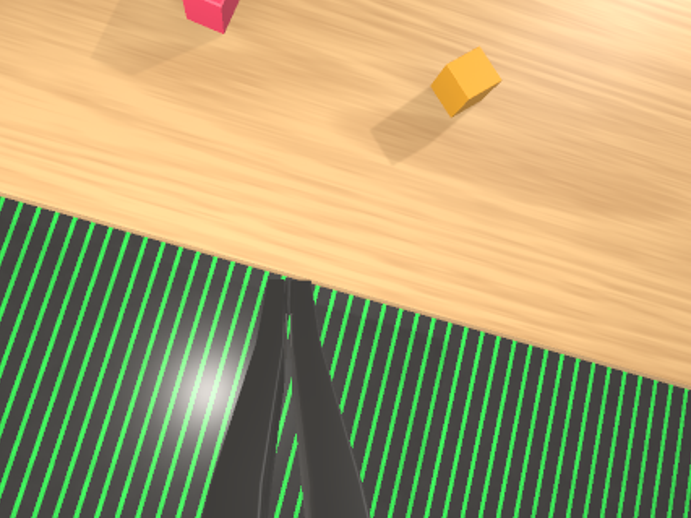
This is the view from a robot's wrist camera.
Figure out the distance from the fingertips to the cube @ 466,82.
0.275 m
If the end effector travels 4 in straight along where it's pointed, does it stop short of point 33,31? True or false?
true
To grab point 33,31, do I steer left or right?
left
